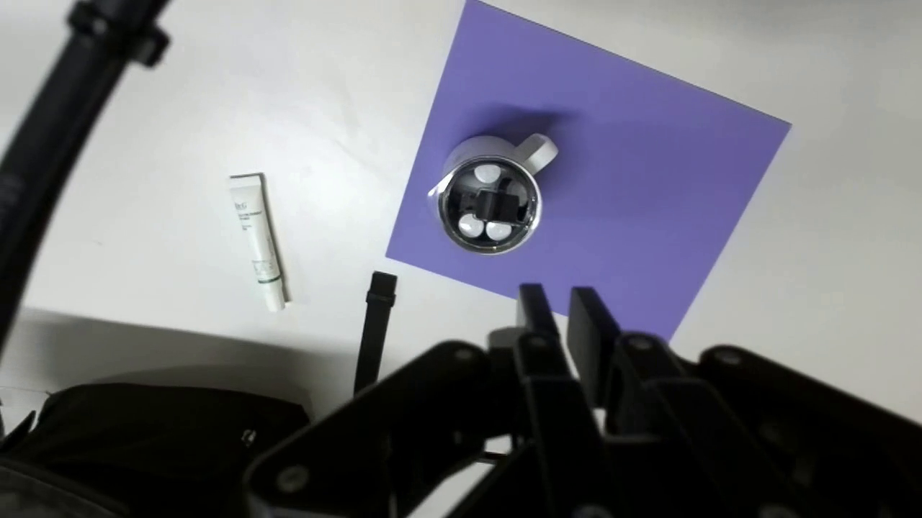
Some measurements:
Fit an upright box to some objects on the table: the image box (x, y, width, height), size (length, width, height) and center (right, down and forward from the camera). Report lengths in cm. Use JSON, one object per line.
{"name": "white tube", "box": [228, 175, 57, 137], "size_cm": [14.0, 2.9, 2.0], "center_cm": [-20.5, -1.3, 54.0]}

